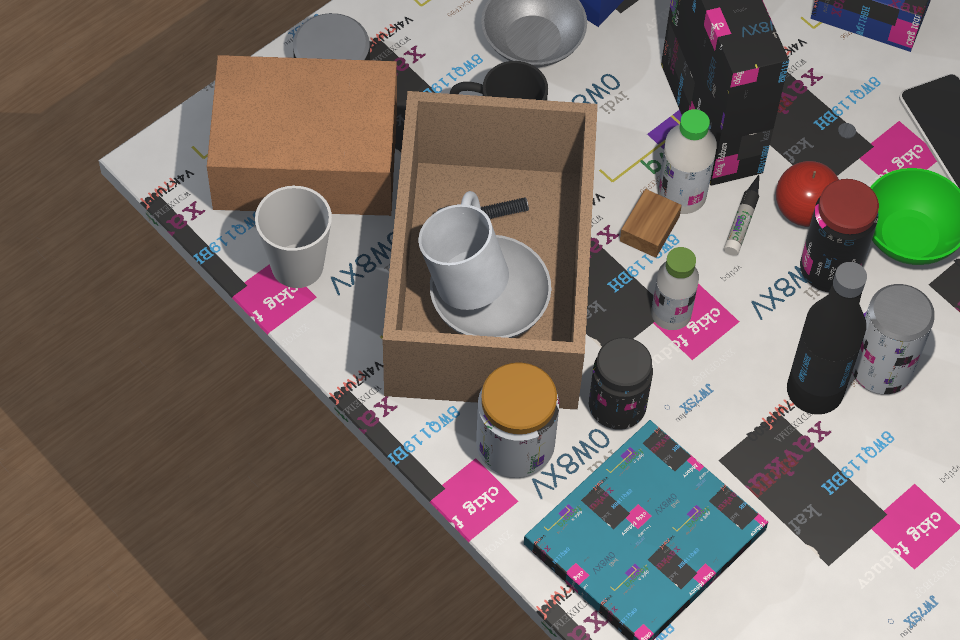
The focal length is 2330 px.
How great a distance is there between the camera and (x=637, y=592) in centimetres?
228.2

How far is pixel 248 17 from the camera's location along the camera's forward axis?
3679 millimetres

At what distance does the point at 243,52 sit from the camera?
11.960 ft

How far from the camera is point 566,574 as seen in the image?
7.521 feet

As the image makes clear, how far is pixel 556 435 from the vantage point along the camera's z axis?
7.841 ft

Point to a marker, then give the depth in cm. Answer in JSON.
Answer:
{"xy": [742, 219], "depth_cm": 250.4}

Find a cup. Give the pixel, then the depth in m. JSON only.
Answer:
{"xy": [294, 234], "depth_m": 2.478}

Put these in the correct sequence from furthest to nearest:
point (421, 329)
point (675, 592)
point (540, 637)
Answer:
1. point (540, 637)
2. point (421, 329)
3. point (675, 592)

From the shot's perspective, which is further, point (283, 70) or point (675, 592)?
point (283, 70)

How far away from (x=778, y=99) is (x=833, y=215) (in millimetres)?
145

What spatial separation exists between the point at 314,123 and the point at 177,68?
1209 millimetres

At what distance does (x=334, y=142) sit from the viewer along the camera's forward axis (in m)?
2.46

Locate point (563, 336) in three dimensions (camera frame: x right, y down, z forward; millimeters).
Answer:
(87, 17, 2444)

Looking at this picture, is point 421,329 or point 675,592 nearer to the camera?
point 675,592

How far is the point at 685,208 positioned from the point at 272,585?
3.219 feet

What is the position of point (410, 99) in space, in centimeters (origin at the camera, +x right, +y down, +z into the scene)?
(-7.3, -23.1, 244.7)

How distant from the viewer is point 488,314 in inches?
96.48

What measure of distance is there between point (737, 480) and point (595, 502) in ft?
0.50

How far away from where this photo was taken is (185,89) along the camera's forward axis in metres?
3.61
